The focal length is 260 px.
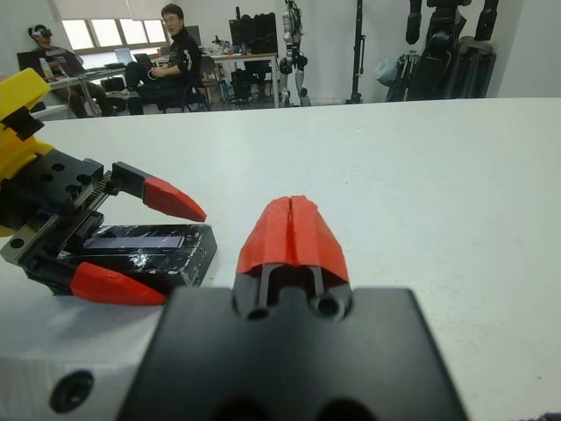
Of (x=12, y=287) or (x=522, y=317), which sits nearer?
(x=522, y=317)

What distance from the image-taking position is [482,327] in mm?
128

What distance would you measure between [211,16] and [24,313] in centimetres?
329.9

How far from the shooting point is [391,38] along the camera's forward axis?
221.6 cm

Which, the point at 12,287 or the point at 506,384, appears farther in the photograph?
the point at 12,287

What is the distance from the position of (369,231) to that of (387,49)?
271.0 cm

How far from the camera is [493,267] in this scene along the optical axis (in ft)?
0.517

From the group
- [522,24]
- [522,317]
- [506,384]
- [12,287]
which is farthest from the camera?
[522,24]

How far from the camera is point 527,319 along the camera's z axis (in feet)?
0.422

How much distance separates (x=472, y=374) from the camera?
111 millimetres

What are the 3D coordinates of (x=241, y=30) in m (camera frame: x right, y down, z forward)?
(-0.409, -1.693, 2.237)

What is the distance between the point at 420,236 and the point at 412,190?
0.064 m

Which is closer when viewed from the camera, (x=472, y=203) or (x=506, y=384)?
(x=506, y=384)

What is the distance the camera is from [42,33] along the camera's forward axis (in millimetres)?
1988

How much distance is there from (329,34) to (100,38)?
2386 millimetres

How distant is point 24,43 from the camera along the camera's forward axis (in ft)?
6.181

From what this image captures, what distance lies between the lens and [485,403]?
4.04 inches

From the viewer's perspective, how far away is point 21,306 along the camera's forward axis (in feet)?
0.532

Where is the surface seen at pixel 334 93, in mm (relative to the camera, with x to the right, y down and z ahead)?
(455, -1344, 2626)

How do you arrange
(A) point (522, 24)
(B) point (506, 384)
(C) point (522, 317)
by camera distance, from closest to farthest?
(B) point (506, 384)
(C) point (522, 317)
(A) point (522, 24)

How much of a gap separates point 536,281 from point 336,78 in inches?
111.59

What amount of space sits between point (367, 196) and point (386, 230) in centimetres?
4.7

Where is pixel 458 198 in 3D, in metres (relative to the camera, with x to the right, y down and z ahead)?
(0.141, -0.024, 0.217)
